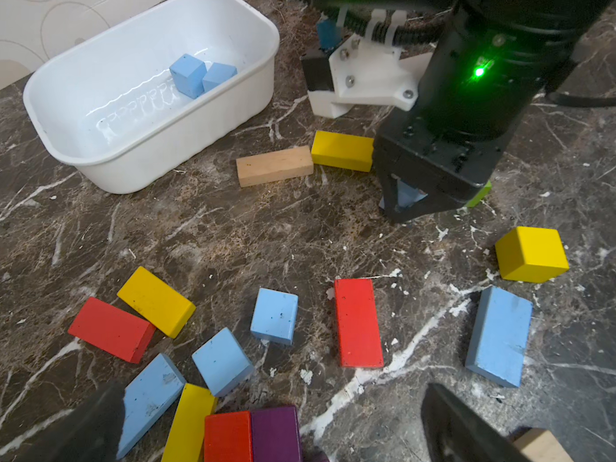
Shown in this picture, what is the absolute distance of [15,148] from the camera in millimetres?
312

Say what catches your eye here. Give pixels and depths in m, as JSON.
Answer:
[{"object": "white tub", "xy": [149, 166], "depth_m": 0.269}, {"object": "cube", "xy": [274, 316], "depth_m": 0.212}, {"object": "bar", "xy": [147, 398], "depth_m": 0.198}]

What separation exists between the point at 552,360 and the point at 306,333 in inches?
6.99

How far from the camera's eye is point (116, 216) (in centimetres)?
27.8

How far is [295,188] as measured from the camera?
0.974 feet

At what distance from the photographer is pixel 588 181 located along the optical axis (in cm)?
30.8

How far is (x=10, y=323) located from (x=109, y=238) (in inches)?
3.98

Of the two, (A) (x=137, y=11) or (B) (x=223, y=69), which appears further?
(A) (x=137, y=11)

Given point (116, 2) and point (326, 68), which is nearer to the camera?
point (326, 68)

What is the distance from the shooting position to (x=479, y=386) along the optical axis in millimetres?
228

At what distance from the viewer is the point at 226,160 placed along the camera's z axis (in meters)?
0.312

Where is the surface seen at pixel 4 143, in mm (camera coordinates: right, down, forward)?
(-363, -98, 315)

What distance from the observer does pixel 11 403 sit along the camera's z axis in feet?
0.670

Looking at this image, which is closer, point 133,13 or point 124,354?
point 124,354

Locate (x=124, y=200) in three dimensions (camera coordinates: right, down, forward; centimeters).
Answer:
(-18.9, -2.9, 28.7)

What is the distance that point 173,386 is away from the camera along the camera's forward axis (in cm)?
20.2

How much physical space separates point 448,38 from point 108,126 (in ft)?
1.143

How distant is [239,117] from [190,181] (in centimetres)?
8.4
